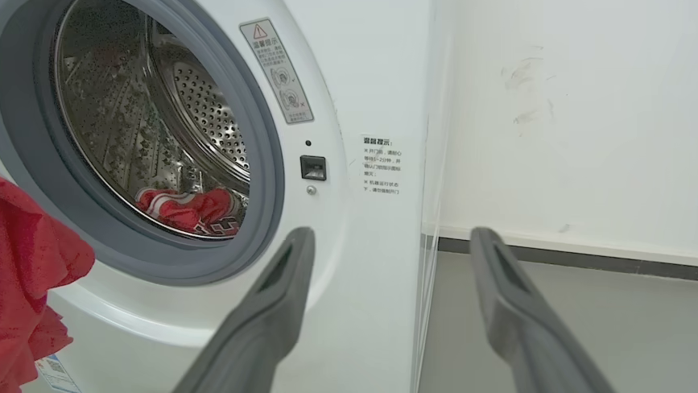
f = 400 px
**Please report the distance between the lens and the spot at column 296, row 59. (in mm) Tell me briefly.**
312 mm.

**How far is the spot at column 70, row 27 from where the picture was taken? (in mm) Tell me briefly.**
About 487 mm from the camera.

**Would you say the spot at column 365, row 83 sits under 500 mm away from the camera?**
yes

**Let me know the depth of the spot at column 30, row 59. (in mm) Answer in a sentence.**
Its depth is about 452 mm.

